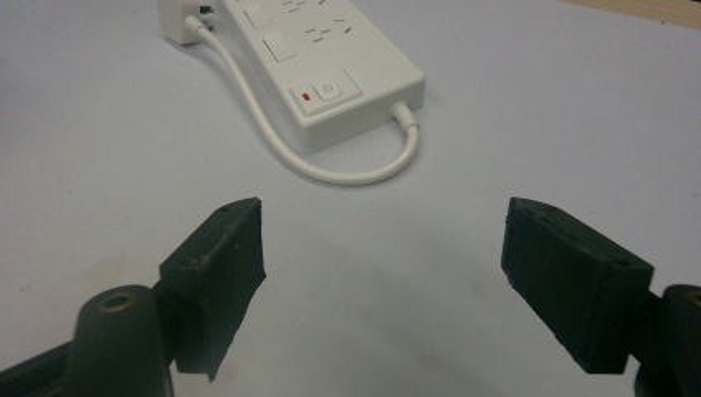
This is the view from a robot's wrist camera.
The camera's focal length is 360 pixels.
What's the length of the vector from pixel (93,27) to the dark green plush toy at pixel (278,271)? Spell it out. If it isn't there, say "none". none
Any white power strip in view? yep
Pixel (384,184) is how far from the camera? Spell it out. twenty-one centimetres
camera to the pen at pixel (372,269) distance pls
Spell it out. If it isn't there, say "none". none
